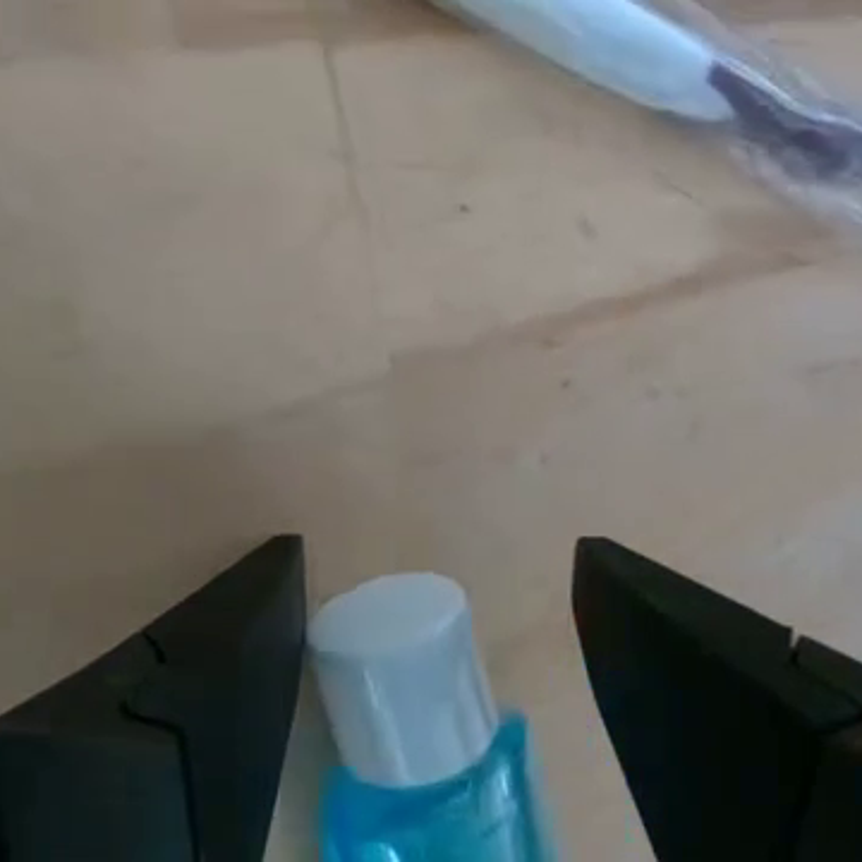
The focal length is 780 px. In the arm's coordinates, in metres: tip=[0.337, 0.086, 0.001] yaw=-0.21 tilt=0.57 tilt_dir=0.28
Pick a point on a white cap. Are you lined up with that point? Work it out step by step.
White cap: pixel (393, 683)
Spot straight below the gripper: (420, 560)
Offset right in the picture ≈ -0.013 m
Offset up in the picture ≈ -0.010 m
Picture right, in the arm's axes = (cos(yaw), sin(yaw)) = (cos(-0.21), sin(-0.21)) = (0.978, -0.208)
Picture up, in the arm's axes = (-sin(yaw), cos(yaw)) = (0.208, 0.978)
Move = offset right * picture right + offset up * picture up = -0.013 * (0.978, -0.208) + (-0.010) * (0.208, 0.978) = (-0.015, -0.007) m
New position = tip + move = (0.337, 0.086) + (-0.015, -0.007) = (0.322, 0.079) m
Distance to move = sqrt((-0.015)^2 + (-0.007)^2) = 0.017 m
Lined up (within 0.02 m)? 0.017 < 0.02, so yes
